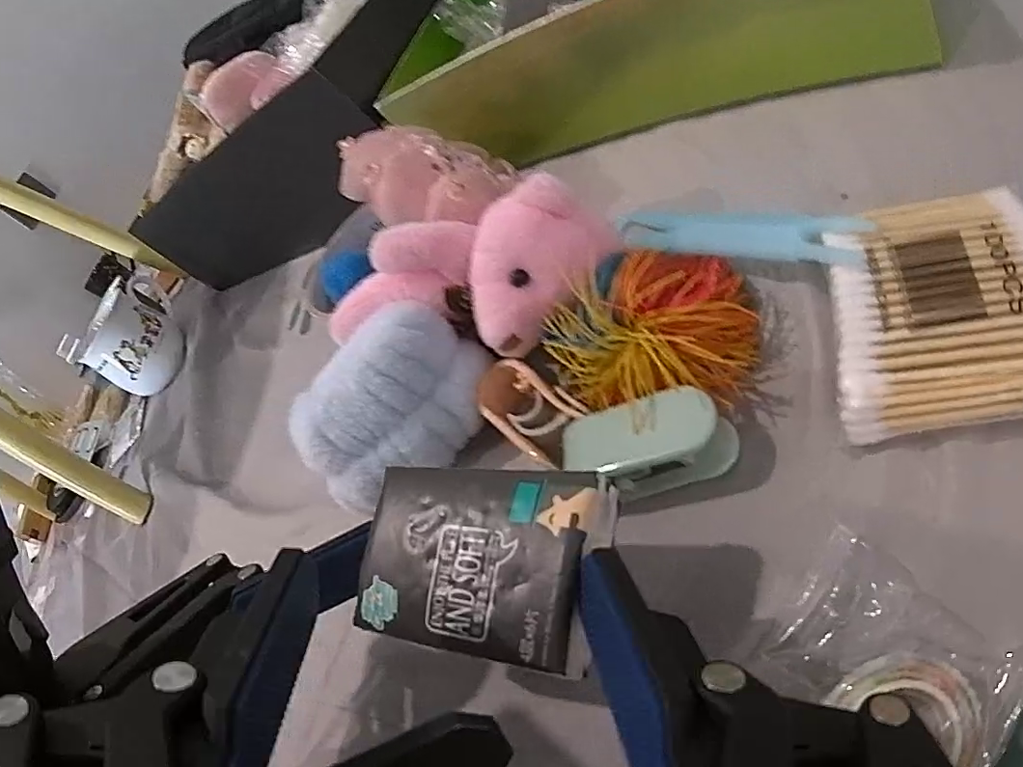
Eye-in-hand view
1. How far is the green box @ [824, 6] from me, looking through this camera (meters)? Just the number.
0.15
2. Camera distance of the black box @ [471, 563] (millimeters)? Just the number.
127
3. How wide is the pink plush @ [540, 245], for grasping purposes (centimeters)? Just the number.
5
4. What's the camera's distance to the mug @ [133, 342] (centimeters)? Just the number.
49
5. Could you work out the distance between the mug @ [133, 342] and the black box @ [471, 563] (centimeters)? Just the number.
47
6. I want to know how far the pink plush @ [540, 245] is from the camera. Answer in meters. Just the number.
0.18
